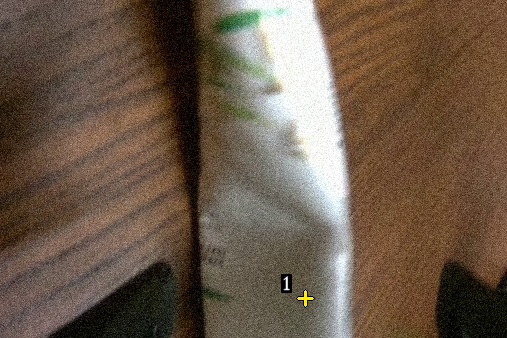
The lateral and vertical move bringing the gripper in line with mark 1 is 0.1 inches right and 1.1 inches down.
